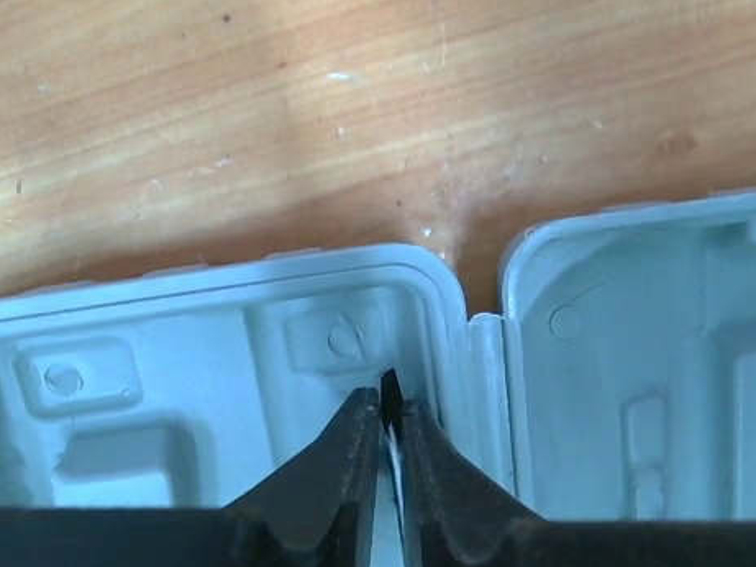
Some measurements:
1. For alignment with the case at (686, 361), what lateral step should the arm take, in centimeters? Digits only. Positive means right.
+7
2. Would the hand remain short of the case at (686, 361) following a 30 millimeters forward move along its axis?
no
